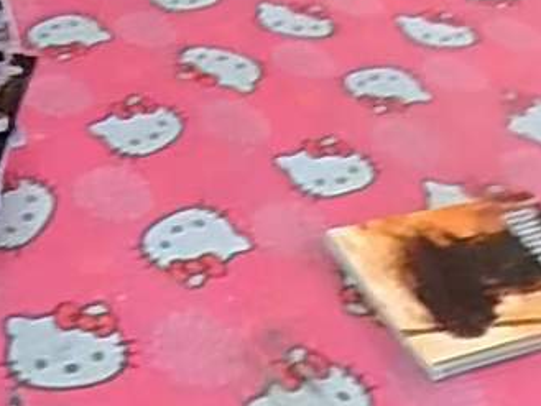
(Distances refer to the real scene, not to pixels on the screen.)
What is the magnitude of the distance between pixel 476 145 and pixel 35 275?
0.44 m

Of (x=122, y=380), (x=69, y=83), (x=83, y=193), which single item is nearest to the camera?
(x=122, y=380)

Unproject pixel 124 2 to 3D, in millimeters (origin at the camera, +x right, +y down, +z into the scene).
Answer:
(-153, -210, 1083)

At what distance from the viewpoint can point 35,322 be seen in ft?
2.35

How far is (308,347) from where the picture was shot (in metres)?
0.74

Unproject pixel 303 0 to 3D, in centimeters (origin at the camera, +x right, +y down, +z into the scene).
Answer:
(3.6, -22.0, 114.3)

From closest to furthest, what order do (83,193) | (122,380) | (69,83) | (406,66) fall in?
(122,380), (83,193), (69,83), (406,66)

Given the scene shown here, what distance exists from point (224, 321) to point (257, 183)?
0.537 ft

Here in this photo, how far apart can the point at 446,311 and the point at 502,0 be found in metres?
0.56

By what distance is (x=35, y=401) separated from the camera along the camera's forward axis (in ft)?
2.19

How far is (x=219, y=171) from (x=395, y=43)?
1.035 feet

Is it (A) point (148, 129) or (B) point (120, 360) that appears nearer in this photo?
(B) point (120, 360)

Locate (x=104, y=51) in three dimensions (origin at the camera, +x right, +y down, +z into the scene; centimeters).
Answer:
(-16.2, -14.8, 101.4)

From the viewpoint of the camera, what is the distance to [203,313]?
2.470 ft

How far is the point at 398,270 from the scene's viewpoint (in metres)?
0.81

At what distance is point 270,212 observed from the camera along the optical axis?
85.2 centimetres

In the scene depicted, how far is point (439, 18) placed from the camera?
1168 mm

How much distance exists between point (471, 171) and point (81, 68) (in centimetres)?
37.0

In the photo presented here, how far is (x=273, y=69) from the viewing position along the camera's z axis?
1.02 m

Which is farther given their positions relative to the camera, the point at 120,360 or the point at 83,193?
the point at 83,193

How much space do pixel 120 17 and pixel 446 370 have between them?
20.30 inches

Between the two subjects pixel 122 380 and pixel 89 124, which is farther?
pixel 89 124

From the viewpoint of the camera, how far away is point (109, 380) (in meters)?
0.69
